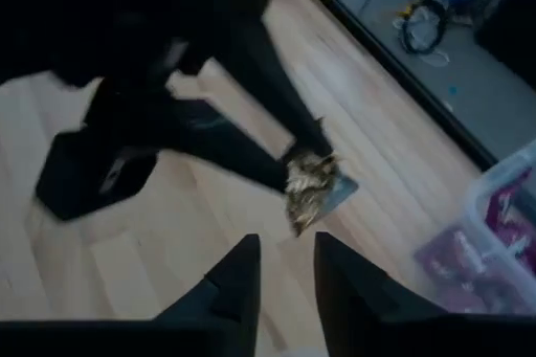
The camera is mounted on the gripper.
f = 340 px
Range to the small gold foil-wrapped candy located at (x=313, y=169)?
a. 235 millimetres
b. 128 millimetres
b
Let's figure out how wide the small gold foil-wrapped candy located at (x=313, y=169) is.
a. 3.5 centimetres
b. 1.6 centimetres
b
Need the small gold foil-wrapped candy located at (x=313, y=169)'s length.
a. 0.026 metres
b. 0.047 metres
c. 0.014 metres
a
